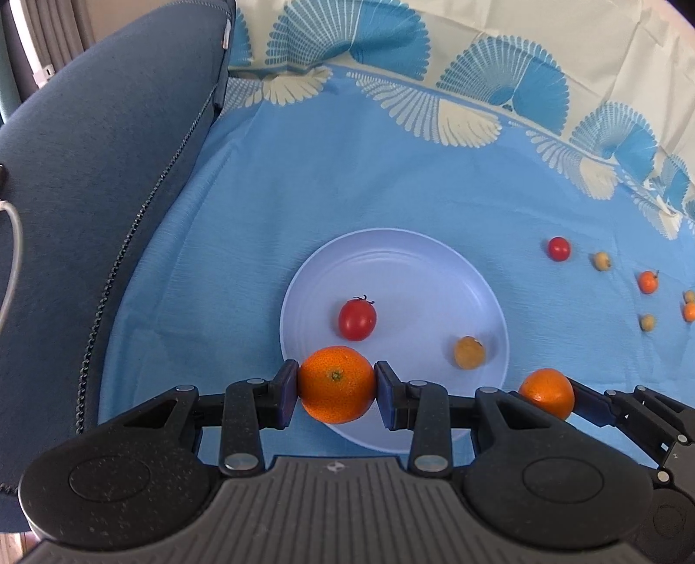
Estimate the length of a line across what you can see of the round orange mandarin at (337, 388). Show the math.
Actual size: about 3.4 cm
Opposite edges: (331, 346), (342, 423)
Apparent size = sqrt((342 - 331)^2 + (423 - 346)^2) = 78 px
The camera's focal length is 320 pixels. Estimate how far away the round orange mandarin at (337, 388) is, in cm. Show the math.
Depth = focal length * actual size / apparent size = 320 * 3.4 / 78 = 13.9 cm
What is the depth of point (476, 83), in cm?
42.9
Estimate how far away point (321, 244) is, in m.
0.30
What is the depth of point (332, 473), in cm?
5.7
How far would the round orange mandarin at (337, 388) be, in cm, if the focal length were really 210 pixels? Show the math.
Depth = focal length * actual size / apparent size = 210 * 3.4 / 78 = 9.2 cm
